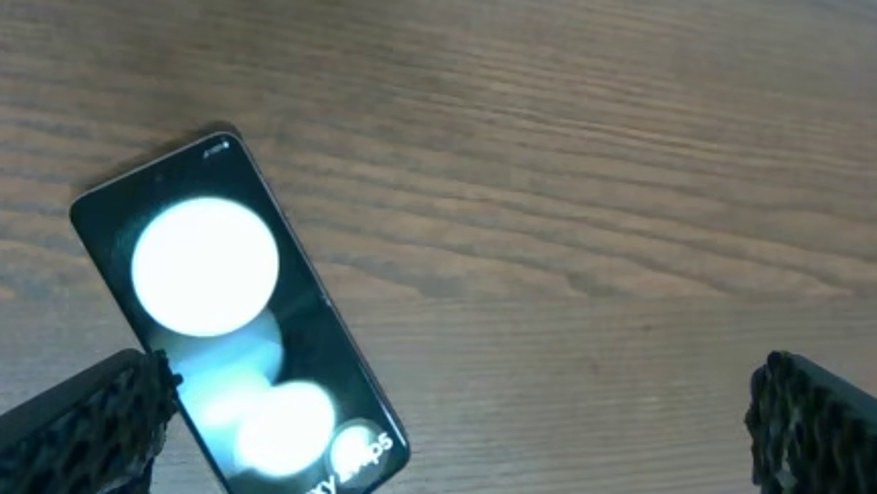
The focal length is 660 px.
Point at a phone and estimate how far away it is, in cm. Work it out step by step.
Pixel: (211, 280)
Opposite edges: (179, 373), (325, 291)
Size in the image = sqrt((325 - 179)^2 + (373 - 291)^2) = 167 px
Real size ≈ 6.4 cm
Depth = focal length * real size / size in the image = 660 * 6.4 / 167 = 25.3 cm
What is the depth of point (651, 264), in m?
0.358
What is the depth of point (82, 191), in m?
0.259
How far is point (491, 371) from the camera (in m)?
0.311
